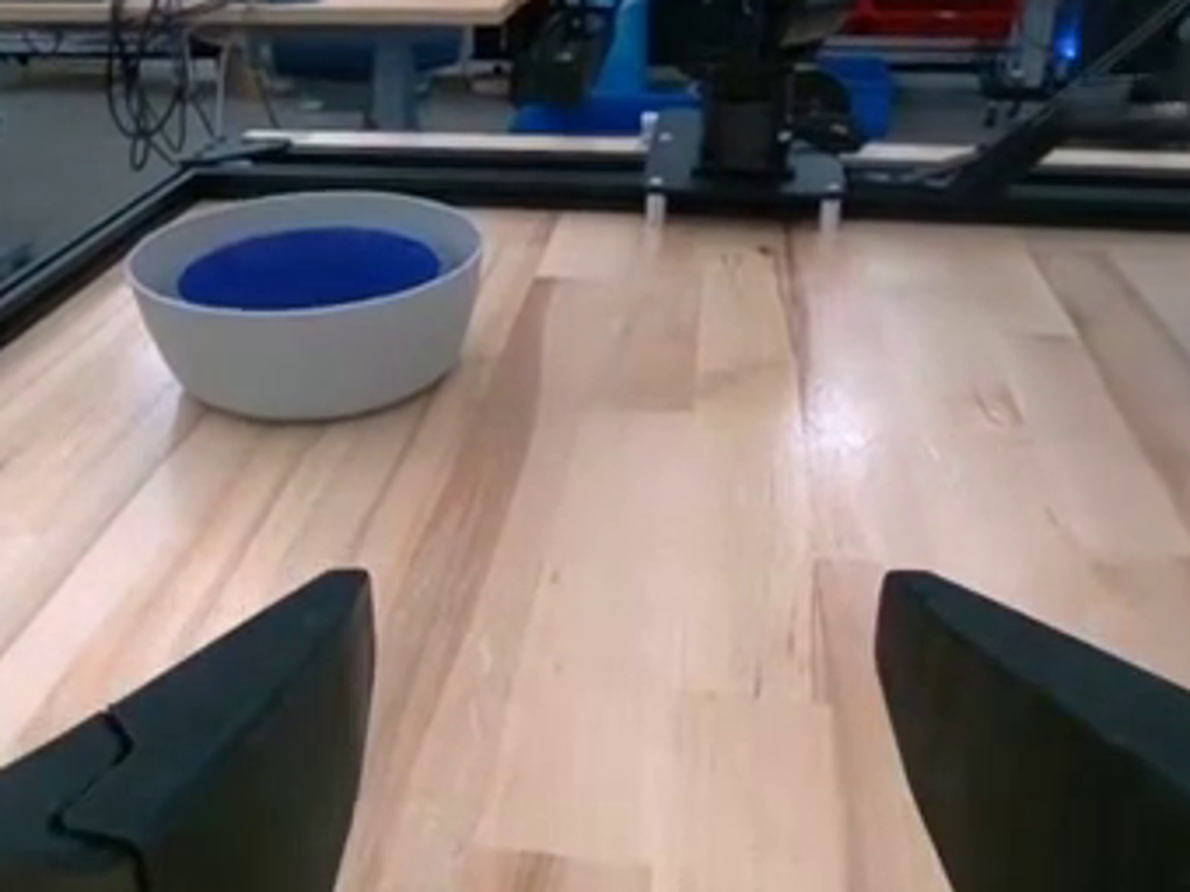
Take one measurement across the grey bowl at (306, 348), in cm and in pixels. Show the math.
Actual size ≈ 14.4 cm
Opposite edges: (144, 317), (472, 297)
Size in pixels = √((472 - 144)² + (317 - 297)²) = 329 px
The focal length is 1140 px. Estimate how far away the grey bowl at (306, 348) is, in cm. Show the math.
Distance = focal length × actual size / size in pixels = 1140 × 14.4 / 329 = 49.9 cm
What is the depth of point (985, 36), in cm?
444.2
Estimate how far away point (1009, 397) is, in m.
0.507
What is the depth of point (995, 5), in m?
4.384
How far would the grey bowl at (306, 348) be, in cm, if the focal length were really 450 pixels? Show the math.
Distance = focal length × actual size / size in pixels = 450 × 14.4 / 329 = 19.7 cm
